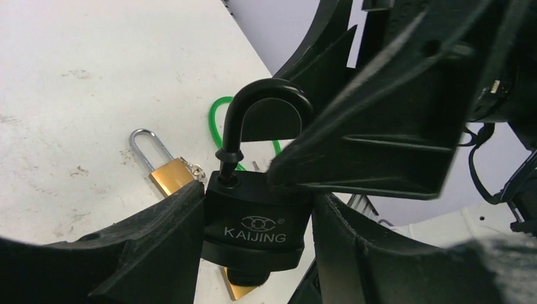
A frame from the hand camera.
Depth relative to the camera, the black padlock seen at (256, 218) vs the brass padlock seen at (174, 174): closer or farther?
closer

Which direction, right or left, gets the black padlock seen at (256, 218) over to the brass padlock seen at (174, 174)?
left

